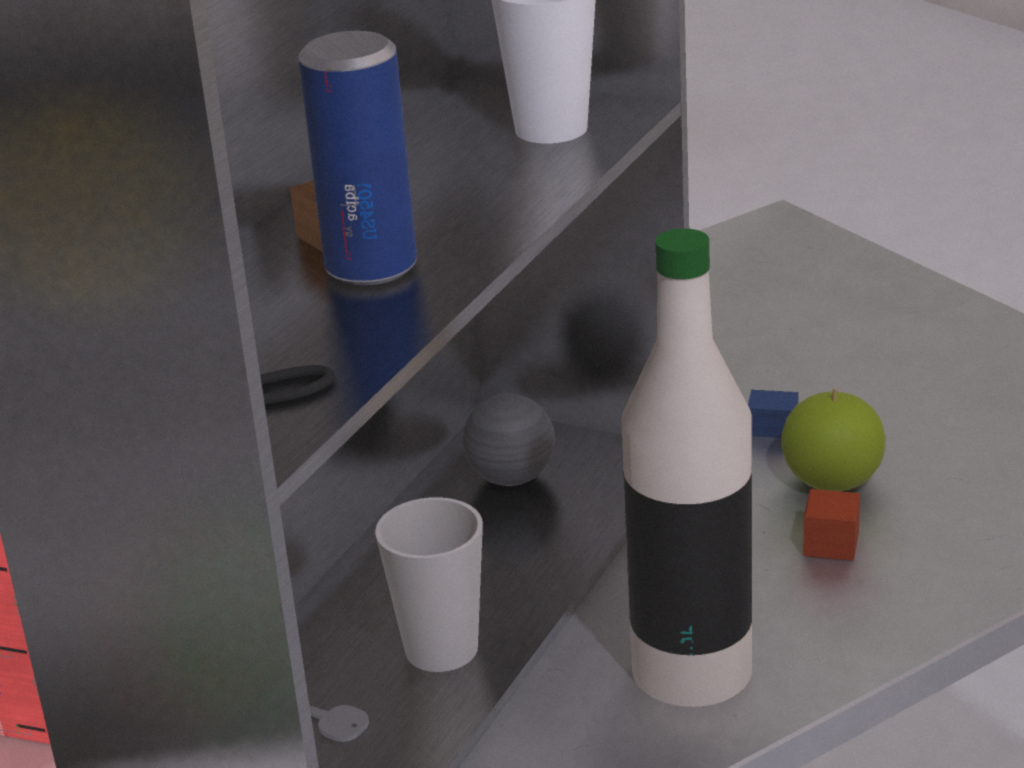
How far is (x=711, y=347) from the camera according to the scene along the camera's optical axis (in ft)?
3.592

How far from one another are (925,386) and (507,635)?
1.462ft

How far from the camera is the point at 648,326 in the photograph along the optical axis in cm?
139.2

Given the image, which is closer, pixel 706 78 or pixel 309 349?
pixel 309 349

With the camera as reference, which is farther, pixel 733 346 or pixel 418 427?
pixel 733 346

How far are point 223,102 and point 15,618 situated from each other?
0.331m

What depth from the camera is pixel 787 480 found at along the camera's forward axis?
139.9 cm

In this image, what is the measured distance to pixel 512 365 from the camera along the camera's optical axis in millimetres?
1466

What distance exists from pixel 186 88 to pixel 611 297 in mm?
633

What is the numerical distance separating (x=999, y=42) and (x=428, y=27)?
3.719m

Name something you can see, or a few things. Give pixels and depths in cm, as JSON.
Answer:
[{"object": "block", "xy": [770, 411], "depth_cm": 144.1}, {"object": "bottle", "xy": [688, 497], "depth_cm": 110.9}]

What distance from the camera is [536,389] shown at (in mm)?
1466

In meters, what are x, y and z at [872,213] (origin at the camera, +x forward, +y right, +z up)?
(3.962, 0.743, 0.352)

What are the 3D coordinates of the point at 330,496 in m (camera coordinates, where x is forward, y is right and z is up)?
(1.306, -0.123, -0.076)

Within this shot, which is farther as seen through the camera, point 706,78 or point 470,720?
point 706,78

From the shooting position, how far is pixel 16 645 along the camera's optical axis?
45.60 inches

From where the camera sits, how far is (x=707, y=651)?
3.825 feet

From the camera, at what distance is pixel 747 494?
113.3 cm
